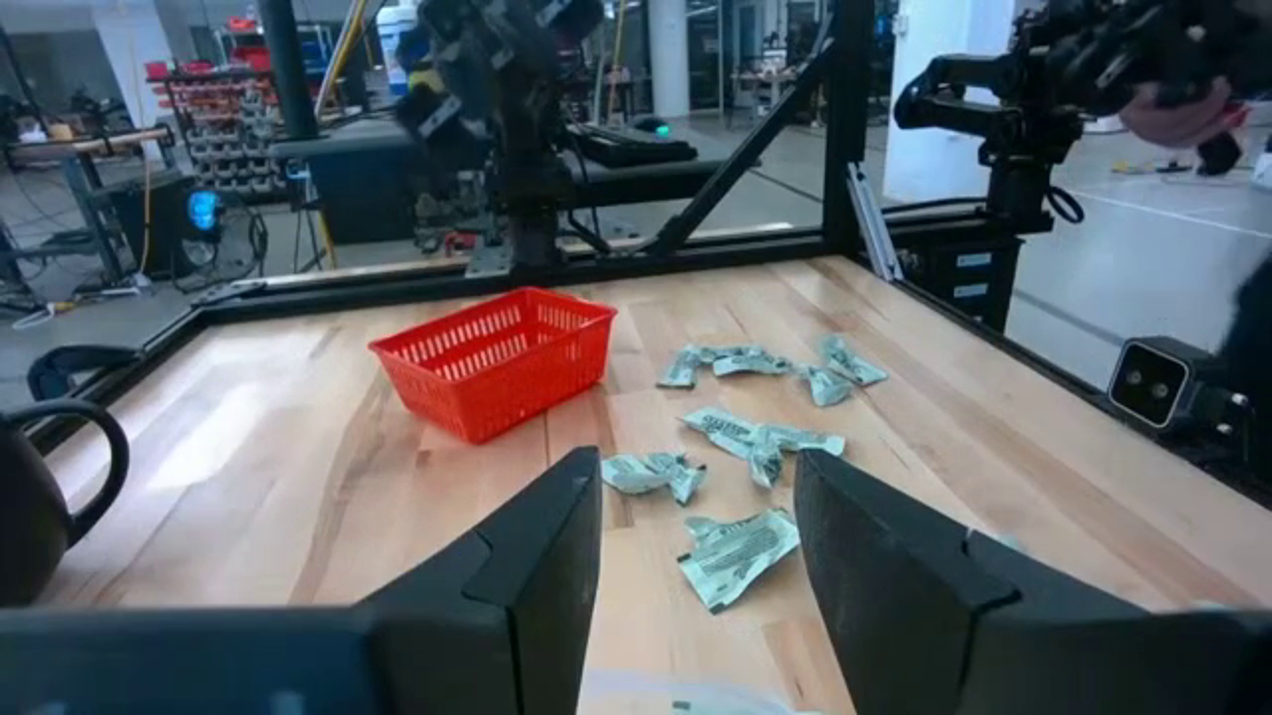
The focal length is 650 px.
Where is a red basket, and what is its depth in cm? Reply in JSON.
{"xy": [523, 358], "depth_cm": 48.1}
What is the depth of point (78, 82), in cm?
307.9
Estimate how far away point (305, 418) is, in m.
0.530
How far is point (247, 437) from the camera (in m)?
0.508
